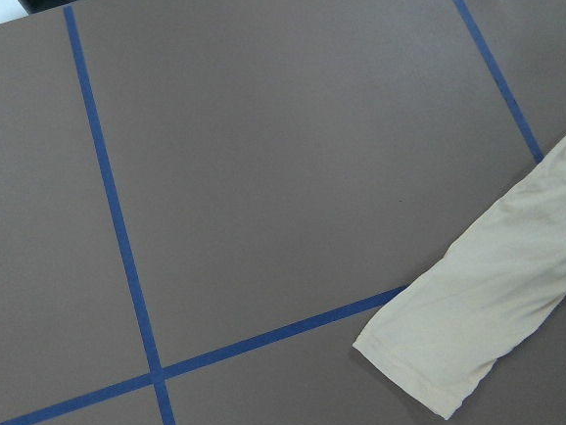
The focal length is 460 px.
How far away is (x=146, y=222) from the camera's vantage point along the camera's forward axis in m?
0.42

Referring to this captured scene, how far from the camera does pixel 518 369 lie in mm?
393

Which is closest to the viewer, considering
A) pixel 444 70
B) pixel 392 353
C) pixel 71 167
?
pixel 392 353

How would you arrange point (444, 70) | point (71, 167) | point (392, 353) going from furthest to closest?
point (444, 70) → point (71, 167) → point (392, 353)

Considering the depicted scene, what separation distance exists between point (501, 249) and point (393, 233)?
0.317ft

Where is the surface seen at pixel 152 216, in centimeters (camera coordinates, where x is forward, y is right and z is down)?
(42.5, -12.3, 0.4)

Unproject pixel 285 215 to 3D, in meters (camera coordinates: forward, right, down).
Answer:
(0.427, 0.002, 0.003)

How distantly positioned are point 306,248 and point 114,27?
0.31 meters

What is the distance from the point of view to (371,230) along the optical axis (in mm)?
424

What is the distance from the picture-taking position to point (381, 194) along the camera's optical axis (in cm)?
43.3

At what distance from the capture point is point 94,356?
1.284ft

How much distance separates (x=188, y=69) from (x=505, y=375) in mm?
413

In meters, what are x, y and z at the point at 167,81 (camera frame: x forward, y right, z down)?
(0.462, -0.117, -0.133)

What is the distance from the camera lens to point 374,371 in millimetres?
392

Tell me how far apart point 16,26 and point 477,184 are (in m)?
0.50

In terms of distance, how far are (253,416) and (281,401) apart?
27mm

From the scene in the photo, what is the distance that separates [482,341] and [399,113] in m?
0.23

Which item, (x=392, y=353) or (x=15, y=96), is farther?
(x=15, y=96)

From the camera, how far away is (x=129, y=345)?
394 mm

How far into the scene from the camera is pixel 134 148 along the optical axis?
1.451ft

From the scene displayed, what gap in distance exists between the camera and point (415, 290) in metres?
0.40

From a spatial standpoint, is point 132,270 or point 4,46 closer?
point 132,270

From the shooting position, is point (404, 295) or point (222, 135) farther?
point (222, 135)
